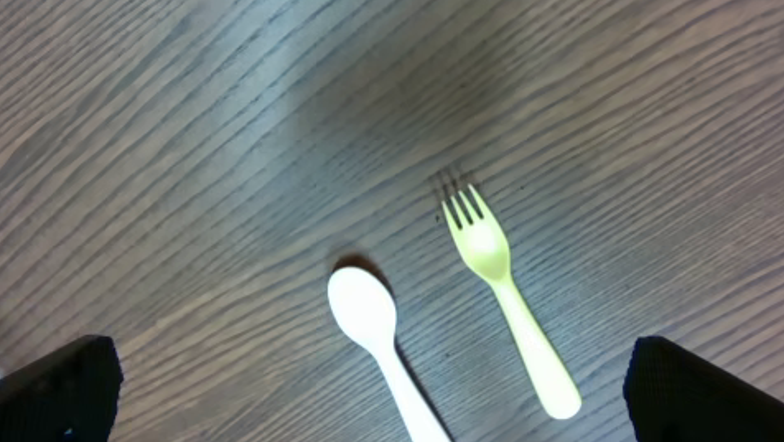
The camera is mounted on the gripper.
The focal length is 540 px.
<question>How far forward of the tool tip is the white spoon at (x=359, y=297), along the tool axis?</question>
<answer>16.5 centimeters</answer>
<question>What's the fingertip-to-target distance if the target is the yellow utensil at (x=476, y=231)?</question>
<answer>19.5 centimeters</answer>
<question>I need to line up with the white spoon at (x=359, y=297). How far sideways?</question>
<answer>0.4 centimeters to the left</answer>
